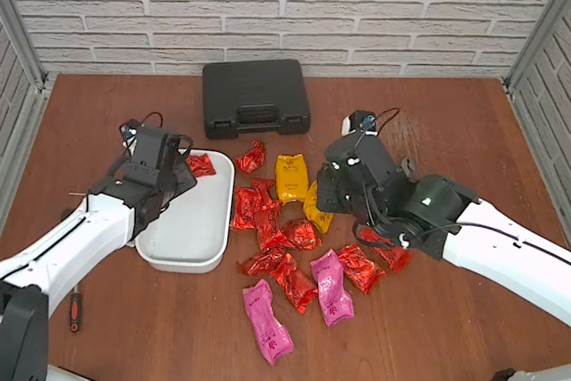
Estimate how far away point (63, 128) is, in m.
1.133
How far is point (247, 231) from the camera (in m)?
0.958
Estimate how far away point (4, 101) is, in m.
1.124
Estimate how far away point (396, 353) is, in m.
0.832
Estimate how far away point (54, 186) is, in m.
1.034
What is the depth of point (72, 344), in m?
0.839
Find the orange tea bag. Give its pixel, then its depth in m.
(288, 169), 1.026 m
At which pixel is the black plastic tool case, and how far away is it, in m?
(239, 96), 1.177 m
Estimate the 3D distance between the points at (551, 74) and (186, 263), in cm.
90.4
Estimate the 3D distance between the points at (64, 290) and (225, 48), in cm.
79.8
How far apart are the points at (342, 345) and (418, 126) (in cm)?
53.0
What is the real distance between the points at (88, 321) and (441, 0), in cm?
96.6
